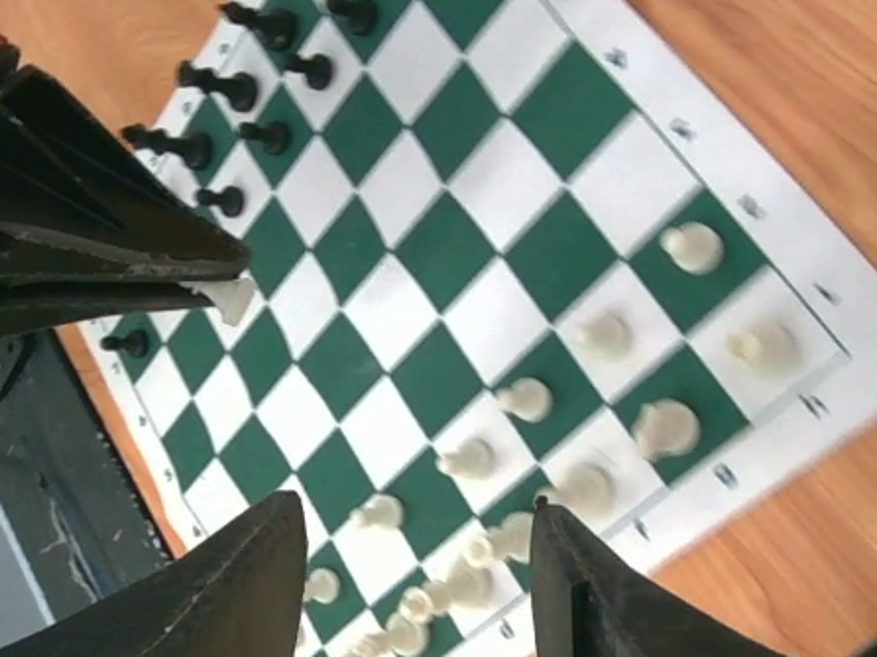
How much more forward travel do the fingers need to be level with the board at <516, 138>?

0.208m

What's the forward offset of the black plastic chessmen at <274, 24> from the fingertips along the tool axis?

0.301m

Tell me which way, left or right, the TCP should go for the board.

right

